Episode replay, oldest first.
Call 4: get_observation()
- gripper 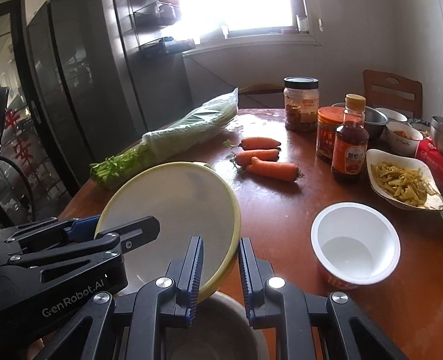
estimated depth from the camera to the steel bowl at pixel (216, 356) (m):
0.15
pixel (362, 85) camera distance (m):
1.03
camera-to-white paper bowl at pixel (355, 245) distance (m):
0.22
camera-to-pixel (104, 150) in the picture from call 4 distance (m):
1.10
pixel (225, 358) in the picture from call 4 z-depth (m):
0.15
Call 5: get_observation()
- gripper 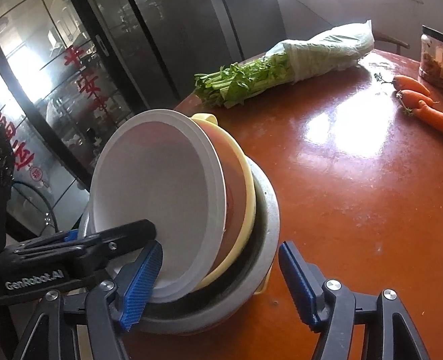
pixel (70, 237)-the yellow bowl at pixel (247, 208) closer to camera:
yellow bowl at pixel (247, 208)
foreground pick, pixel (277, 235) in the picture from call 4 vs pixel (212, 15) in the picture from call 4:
pixel (277, 235) in the picture from call 4
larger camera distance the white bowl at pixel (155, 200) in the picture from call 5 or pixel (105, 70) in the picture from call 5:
pixel (105, 70) in the picture from call 5
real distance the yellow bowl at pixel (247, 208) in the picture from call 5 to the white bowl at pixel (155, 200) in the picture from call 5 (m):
0.07
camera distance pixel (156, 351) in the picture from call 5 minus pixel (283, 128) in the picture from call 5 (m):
-0.13
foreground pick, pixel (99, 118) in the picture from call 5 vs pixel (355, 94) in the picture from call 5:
pixel (355, 94) in the picture from call 5
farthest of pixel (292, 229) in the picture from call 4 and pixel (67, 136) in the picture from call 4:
pixel (67, 136) in the picture from call 4
